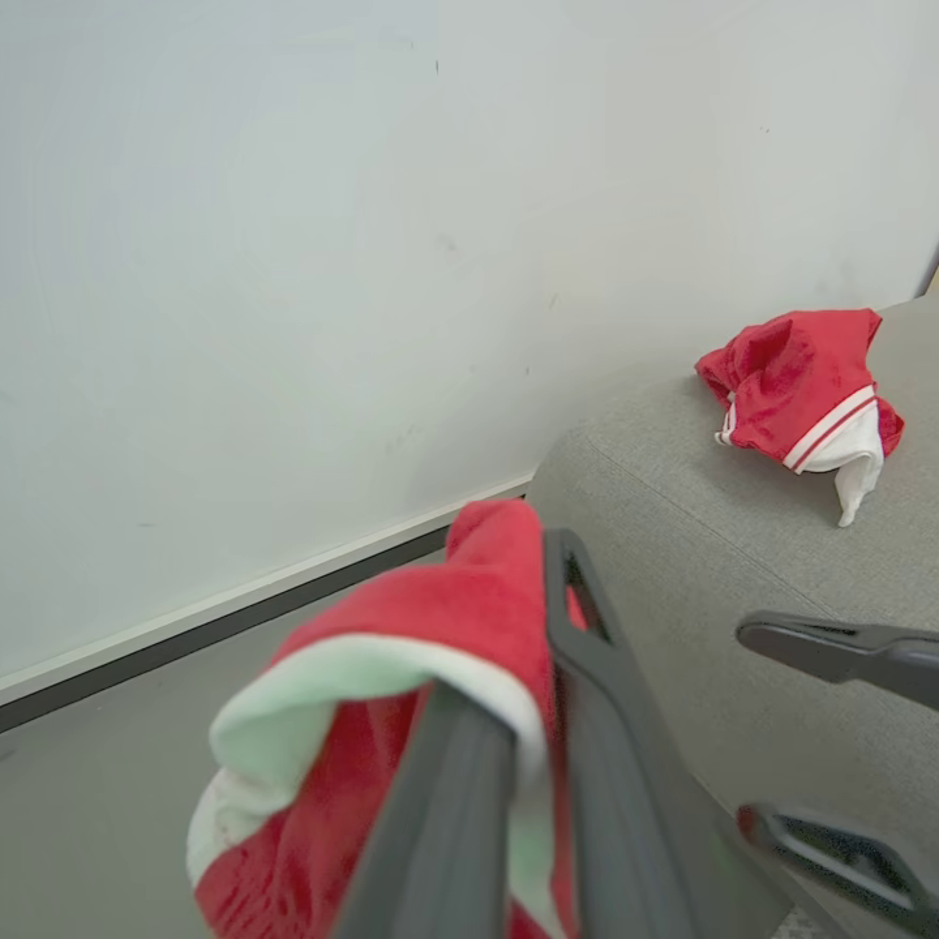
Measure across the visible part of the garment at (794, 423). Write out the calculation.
Physical span ≈ 13.6 cm
Opposite edges: (717, 441), (888, 403)
Apparent span = √((888 - 717)² + (441 - 403)²) = 175 px
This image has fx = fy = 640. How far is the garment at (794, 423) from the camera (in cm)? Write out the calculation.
Distance = focal length · physical span / apparent span = 640 · 13.6 / 175 = 49.7 cm
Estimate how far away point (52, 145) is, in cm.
43.4
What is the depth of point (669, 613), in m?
0.539
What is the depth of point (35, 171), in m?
0.435
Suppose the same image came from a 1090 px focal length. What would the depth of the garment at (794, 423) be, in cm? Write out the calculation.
Distance = focal length · physical span / apparent span = 1090 · 13.6 / 175 = 84.7 cm
